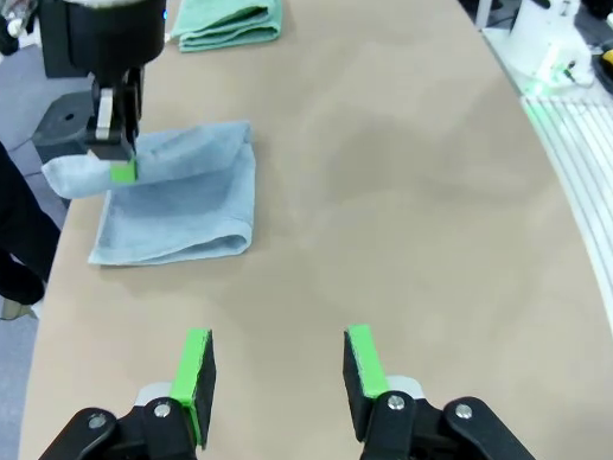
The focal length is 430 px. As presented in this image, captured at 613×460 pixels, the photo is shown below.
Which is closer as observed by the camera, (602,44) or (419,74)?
(419,74)

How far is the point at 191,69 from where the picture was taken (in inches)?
23.90

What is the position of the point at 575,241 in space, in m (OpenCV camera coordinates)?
(0.299, 0.011, 0.413)

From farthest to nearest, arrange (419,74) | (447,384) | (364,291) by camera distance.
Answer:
(419,74)
(364,291)
(447,384)

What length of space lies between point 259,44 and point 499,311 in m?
0.516

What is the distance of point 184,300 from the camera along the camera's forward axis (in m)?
0.400

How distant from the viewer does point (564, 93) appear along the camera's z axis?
0.740 meters

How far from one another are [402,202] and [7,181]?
822 millimetres

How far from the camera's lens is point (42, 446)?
1.041 feet

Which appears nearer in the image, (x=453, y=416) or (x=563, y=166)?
(x=453, y=416)

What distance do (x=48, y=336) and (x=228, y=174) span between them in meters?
0.268

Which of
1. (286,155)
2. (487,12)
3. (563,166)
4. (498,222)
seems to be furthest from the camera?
(487,12)

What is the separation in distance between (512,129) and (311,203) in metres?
0.287

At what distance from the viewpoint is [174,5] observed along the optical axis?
738 millimetres

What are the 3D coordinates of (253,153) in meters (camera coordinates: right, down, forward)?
(-0.062, -0.090, 0.499)

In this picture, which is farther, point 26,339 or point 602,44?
point 26,339

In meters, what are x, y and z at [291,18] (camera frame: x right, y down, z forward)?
(-0.022, -0.361, 0.673)

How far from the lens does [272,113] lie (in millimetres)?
537

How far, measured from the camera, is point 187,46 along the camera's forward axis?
2.065 ft

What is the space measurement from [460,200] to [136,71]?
13.60 inches

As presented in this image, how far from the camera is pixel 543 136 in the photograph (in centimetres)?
68.7

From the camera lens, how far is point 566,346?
352 millimetres

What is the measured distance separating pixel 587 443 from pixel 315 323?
286 millimetres
